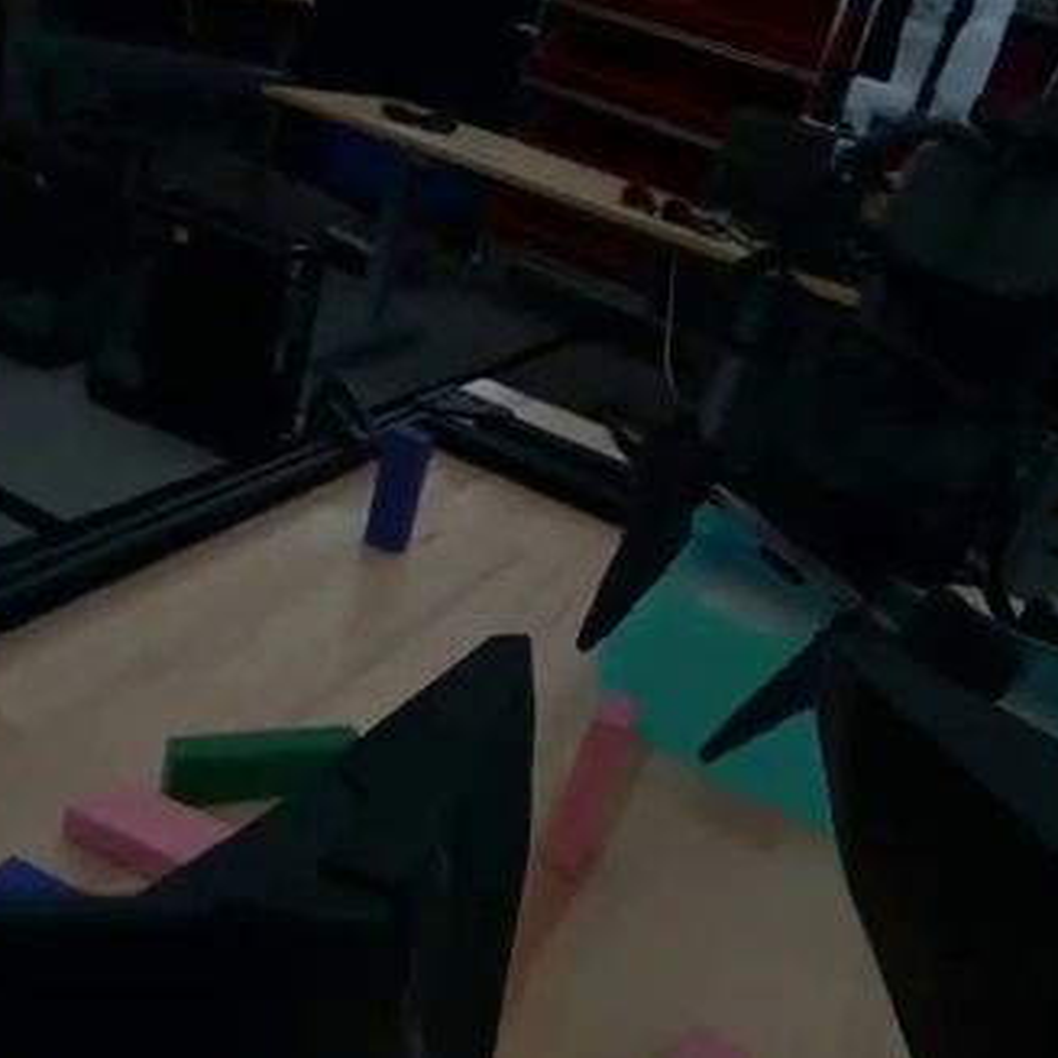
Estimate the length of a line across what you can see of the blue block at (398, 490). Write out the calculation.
Actual span ≈ 7.4 cm
Endpoints: (388, 548), (409, 430)
Span in pixels = √((409 − 388)² + (548 − 430)²) = 120 px
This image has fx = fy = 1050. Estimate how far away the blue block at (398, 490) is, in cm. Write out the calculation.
Depth = focal length × actual span ÷ span in pixels = 1050 × 7.4 ÷ 120 = 64.8 cm
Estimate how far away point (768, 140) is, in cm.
311.2
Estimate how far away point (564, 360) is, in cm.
378.2
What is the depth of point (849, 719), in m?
0.10
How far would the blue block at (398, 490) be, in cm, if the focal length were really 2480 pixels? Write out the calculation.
Depth = focal length × actual span ÷ span in pixels = 2480 × 7.4 ÷ 120 = 152.9 cm
